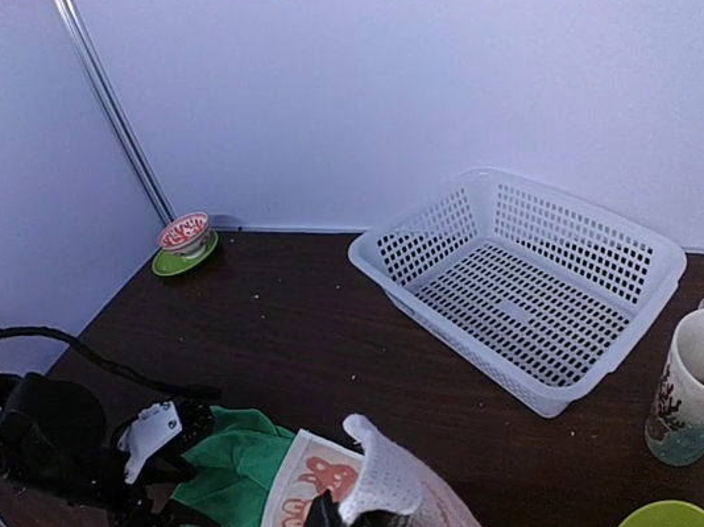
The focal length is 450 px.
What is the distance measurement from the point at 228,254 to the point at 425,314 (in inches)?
19.97

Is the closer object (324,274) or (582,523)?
(582,523)

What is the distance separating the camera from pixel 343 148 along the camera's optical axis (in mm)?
719

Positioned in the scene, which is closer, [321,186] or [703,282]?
[703,282]

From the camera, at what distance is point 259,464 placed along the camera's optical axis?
438 mm

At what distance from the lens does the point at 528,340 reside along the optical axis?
19.63 inches

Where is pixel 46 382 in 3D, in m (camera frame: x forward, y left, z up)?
(0.250, 0.209, -0.081)

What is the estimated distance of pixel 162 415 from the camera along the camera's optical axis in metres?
0.344

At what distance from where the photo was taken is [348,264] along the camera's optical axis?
71.6cm

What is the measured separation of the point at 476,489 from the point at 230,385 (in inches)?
13.63

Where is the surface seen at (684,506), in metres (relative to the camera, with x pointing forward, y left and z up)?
(0.257, -0.275, -0.196)

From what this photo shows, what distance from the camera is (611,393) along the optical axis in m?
0.414

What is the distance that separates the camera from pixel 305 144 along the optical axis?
2.440 ft

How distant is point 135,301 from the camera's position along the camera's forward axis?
0.802 metres

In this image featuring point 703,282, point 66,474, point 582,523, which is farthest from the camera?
point 703,282

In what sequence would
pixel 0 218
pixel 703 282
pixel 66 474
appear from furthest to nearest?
pixel 0 218 > pixel 703 282 > pixel 66 474

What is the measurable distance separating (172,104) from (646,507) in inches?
37.18

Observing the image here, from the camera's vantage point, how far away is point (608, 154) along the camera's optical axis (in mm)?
539

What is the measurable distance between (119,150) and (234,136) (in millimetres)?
316

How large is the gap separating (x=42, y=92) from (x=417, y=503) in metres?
0.961

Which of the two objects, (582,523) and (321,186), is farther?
(321,186)

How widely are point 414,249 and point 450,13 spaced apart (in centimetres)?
32.6

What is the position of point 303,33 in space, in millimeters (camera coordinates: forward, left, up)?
(610, 70, 346)
